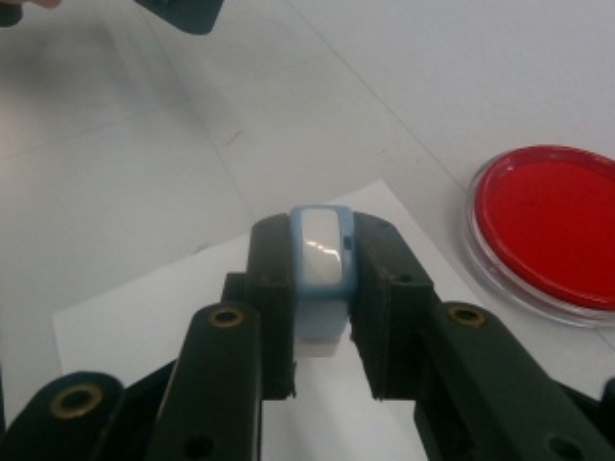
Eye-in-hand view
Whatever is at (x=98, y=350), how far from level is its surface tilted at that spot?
0°
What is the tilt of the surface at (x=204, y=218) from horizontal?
0°
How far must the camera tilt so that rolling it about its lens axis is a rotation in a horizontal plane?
34°
